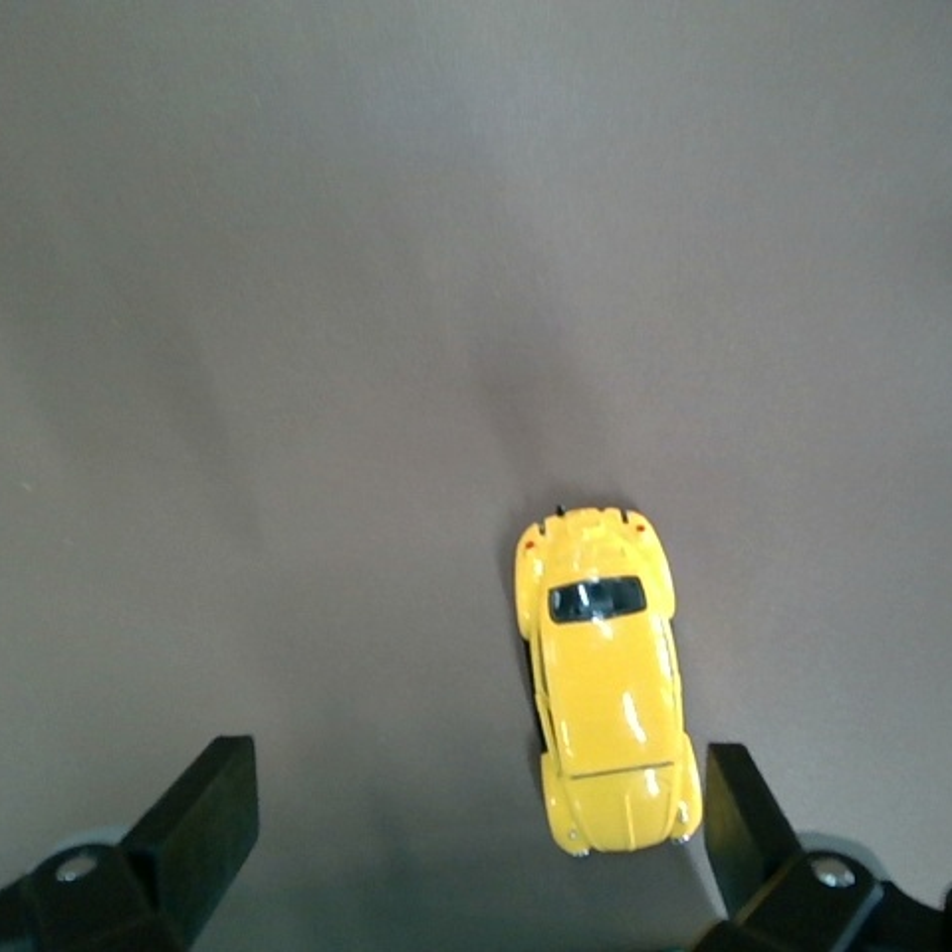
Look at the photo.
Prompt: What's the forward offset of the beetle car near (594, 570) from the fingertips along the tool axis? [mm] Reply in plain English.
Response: In the pointing direction, the distance still to close between the jaws and the beetle car near (594, 570) is 42 mm.

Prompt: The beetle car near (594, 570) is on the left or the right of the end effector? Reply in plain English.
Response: Horizontally, the beetle car near (594, 570) is offset from the gripper to the right.

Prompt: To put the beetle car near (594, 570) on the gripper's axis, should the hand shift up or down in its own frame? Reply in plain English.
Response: In the gripper's frame, the vertical direction toward the beetle car near (594, 570) is up.

